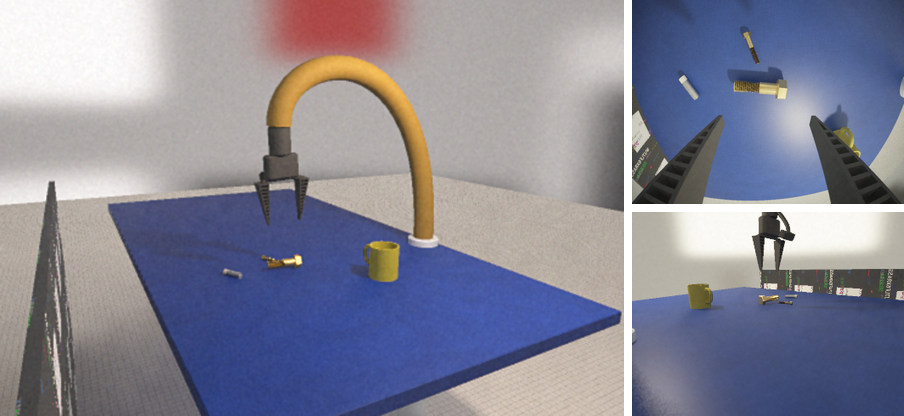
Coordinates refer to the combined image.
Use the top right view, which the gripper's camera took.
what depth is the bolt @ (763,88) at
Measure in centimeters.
20.3

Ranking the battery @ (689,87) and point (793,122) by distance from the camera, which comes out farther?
point (793,122)

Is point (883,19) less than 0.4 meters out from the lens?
Yes.

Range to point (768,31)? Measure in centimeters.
18.5

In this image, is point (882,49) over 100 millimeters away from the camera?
Yes.

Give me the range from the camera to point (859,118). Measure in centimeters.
28.4

